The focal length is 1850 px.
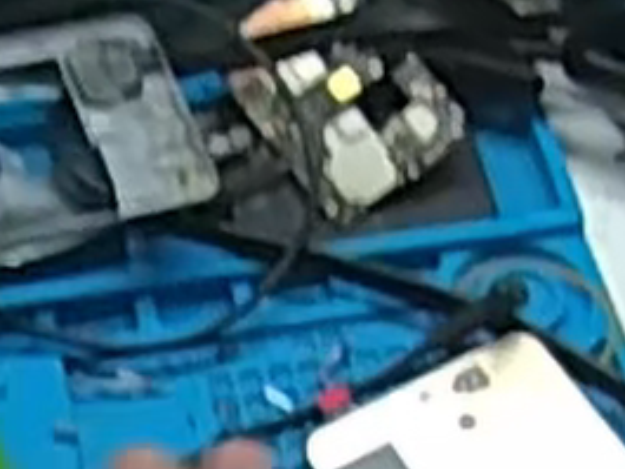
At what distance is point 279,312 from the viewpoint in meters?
0.515

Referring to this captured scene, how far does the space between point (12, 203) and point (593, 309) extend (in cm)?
16.2

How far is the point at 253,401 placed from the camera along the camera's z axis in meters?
0.495

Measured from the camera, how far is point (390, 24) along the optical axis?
0.551 meters

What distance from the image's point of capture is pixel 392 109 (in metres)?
0.536

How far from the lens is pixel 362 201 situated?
1.737 feet

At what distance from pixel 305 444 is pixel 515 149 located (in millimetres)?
131

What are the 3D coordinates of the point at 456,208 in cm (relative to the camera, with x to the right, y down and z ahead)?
(4.2, -0.8, 53.5)

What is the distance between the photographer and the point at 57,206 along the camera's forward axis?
0.521m

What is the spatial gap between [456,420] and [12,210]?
5.24 inches

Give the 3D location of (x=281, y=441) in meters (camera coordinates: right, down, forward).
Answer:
(-0.008, 0.055, 0.486)

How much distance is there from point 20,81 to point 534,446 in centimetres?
19.6

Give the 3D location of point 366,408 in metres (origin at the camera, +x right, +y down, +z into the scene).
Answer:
(0.014, 0.046, 0.483)

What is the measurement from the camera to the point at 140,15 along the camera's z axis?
547 mm

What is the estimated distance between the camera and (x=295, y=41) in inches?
21.34

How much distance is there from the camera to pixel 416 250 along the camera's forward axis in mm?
522

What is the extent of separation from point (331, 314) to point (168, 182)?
0.058m

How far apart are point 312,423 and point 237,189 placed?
0.082m
